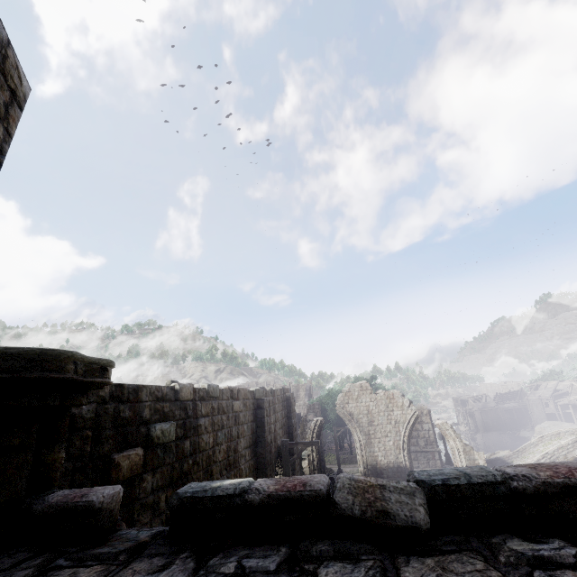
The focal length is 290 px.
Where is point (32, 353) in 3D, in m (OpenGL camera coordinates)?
(-1.96, -0.50, -2.21)

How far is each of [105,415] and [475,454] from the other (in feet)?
70.0

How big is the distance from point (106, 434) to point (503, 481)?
546cm

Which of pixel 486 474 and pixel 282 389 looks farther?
pixel 282 389

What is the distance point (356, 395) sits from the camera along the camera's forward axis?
67.4ft

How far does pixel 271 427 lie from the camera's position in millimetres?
12555

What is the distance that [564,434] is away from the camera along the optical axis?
2942 cm

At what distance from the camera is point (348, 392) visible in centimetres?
2072

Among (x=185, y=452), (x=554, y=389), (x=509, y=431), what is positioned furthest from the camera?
(x=509, y=431)

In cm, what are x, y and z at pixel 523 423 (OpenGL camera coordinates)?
(6004, -3446, -7375)

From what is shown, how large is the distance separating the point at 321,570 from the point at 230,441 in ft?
28.5

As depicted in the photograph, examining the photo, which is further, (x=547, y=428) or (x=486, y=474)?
(x=547, y=428)

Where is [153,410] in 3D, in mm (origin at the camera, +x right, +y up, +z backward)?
(-2799, -2537, -5992)

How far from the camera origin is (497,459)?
98.6 feet

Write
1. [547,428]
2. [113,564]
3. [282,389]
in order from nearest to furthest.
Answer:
[113,564]
[282,389]
[547,428]

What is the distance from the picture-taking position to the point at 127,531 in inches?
84.3

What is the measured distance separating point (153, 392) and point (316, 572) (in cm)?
558

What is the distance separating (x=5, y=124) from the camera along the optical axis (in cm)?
251

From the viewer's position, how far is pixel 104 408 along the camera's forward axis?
191 inches

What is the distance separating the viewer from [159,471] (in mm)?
5836

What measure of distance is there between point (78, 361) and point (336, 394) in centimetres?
4213

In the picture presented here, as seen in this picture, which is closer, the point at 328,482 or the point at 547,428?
the point at 328,482

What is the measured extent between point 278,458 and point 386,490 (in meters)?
14.7
